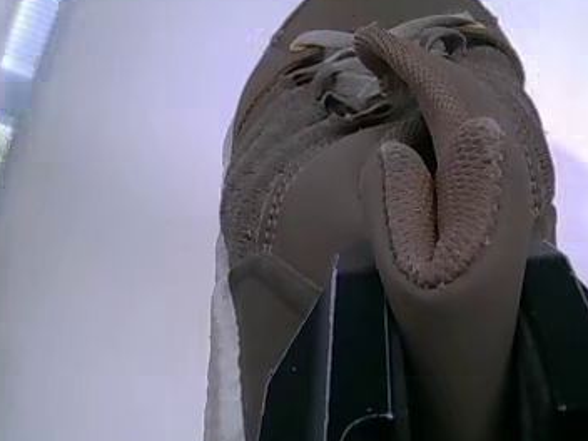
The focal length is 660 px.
the point at (366, 279) observed depth	7.1 centimeters
the large brown shoe near (380, 126) z distance from camera	10.7 centimeters
range to the point at (495, 416)	6.7 centimeters
depth of the point at (326, 239)	9.6 centimeters
